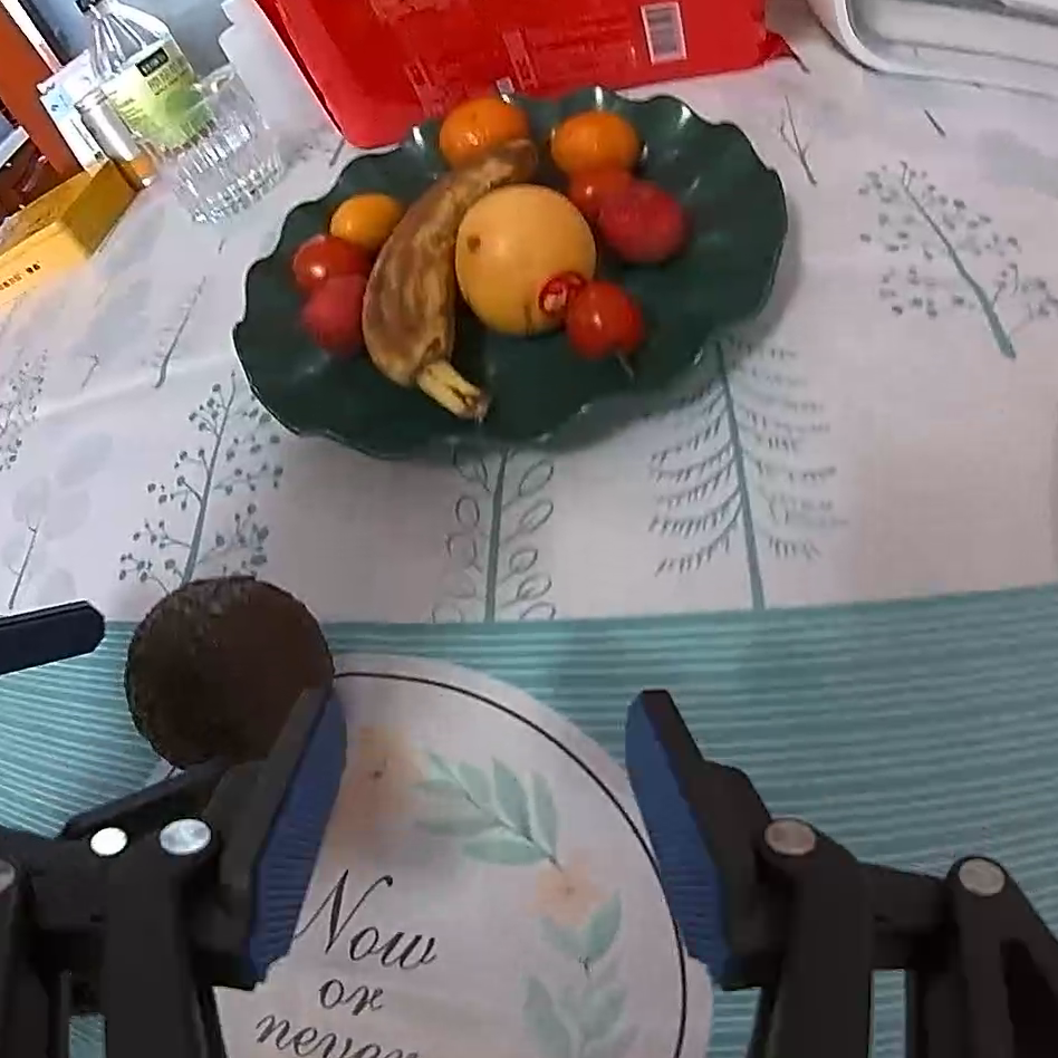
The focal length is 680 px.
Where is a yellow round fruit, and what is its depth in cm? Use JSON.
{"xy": [522, 234], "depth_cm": 21.6}
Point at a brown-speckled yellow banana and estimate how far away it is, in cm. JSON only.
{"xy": [411, 295], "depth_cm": 23.8}
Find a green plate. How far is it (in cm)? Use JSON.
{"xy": [552, 396], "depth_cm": 22.9}
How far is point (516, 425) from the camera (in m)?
0.22
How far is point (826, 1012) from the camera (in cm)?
4.7
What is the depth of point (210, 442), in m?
0.29
